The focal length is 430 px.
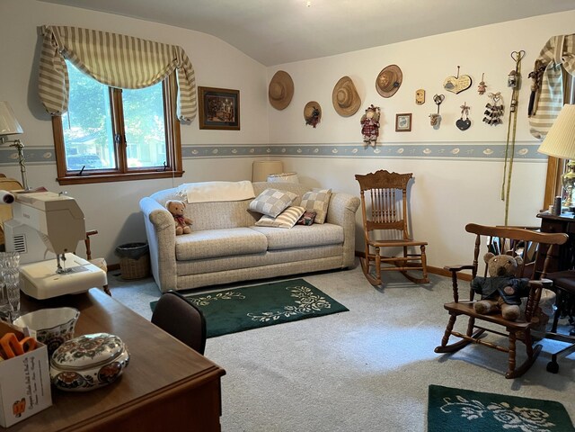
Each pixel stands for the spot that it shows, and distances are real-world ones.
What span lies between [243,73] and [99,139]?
6.17ft

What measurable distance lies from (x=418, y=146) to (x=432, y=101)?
0.43 m

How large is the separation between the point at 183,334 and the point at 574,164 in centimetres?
291

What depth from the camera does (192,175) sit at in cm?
487

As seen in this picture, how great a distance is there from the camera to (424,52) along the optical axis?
156 inches

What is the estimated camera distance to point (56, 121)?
388 cm

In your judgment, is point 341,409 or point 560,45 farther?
point 560,45

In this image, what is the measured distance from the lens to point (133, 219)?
176 inches

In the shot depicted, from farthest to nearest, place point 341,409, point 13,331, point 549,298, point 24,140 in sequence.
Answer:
point 24,140
point 549,298
point 341,409
point 13,331

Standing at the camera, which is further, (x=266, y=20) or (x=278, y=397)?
(x=266, y=20)

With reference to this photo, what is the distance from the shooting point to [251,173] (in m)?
5.41

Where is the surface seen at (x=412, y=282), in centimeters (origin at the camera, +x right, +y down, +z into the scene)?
(114, 60, 390)

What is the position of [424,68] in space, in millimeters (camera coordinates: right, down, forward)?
(1277, -1369, 3980)

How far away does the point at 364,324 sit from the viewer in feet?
9.91

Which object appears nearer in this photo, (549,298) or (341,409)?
(341,409)

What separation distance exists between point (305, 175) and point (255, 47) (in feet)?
5.19

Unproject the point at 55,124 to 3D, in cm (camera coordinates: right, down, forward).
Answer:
(-211, -83, 389)

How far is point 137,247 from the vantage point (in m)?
4.09

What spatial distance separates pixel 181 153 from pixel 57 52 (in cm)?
149

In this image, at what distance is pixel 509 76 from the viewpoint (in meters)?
3.45

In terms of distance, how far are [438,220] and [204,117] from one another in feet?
9.11

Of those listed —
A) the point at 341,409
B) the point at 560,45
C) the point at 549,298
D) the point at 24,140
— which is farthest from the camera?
the point at 24,140

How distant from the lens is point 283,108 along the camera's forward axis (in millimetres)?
5266
